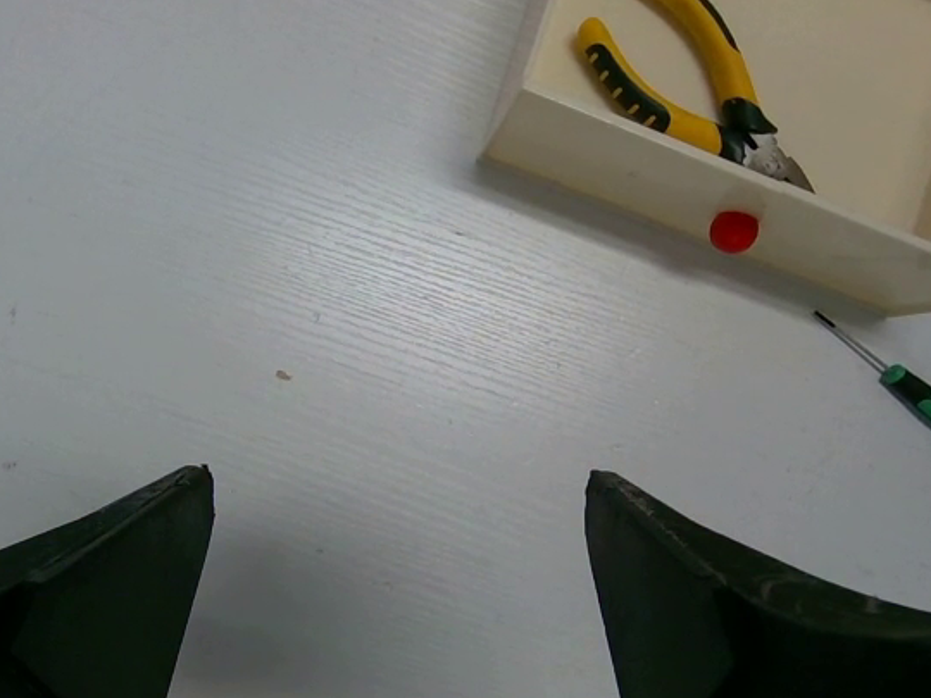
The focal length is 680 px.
To approach the yellow-handled pliers @ (745,137) from its side facing away from the gripper, should you come in from the left or right, in the camera's view? right
To approach the yellow-handled pliers @ (745,137) from its side facing toward the gripper, should you come in from the left or right, in the camera's view? left
